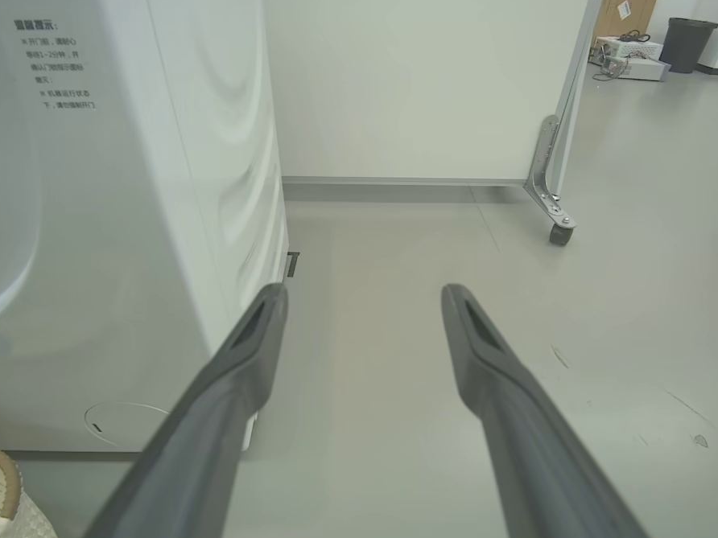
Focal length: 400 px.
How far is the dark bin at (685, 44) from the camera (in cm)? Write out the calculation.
Actual size ≈ 25.0 cm
Edge pixels: (664, 40), (703, 49)
Size in pixels = √((703 − 664)² + (49 − 40)²) = 40 px
Depth = focal length × actual size / size in pixels = 400 × 25.0 / 40 = 250.0 cm
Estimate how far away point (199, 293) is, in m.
0.267
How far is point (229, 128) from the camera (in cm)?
34.4
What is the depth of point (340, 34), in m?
0.634
